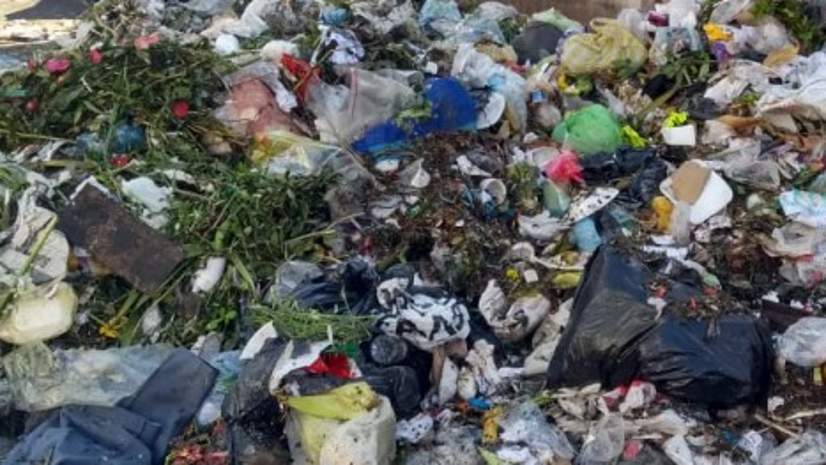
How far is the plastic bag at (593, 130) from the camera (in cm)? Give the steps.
Edge pixels: (554, 131), (622, 131)
Real size ≈ 28.8 cm
Size in pixels = 622 - 554 = 68 px
Focal length ≈ 1030 px
Depth = focal length * real size / size in pixels = 1030 * 28.8 / 68 = 436.2 cm
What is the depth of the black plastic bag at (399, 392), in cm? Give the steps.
Edge pixels: (362, 371), (429, 371)
Real size ≈ 19.8 cm
Size in pixels = 429 - 362 = 67 px
Depth = focal length * real size / size in pixels = 1030 * 19.8 / 67 = 304.4 cm
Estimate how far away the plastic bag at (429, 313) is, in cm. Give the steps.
Edge pixels: (376, 292), (470, 334)
Real size ≈ 32.4 cm
Size in pixels = sqrt((470 - 376)^2 + (334 - 292)^2) = 103 px
Depth = focal length * real size / size in pixels = 1030 * 32.4 / 103 = 324.0 cm
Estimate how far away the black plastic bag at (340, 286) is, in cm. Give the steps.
Edge pixels: (292, 293), (376, 297)
Real size ≈ 27.9 cm
Size in pixels = sqrt((376 - 292)^2 + (297 - 293)^2) = 84 px
Depth = focal length * real size / size in pixels = 1030 * 27.9 / 84 = 342.1 cm
